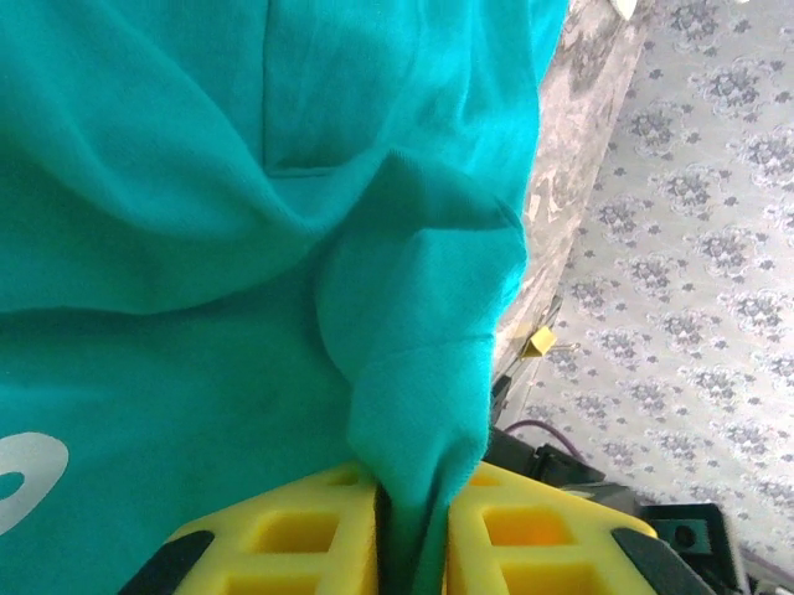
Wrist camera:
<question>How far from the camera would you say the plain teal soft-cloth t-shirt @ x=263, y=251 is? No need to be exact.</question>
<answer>4 inches</answer>
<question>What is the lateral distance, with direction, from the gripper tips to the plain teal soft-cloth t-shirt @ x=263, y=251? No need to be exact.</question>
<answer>Left 1 inch</answer>
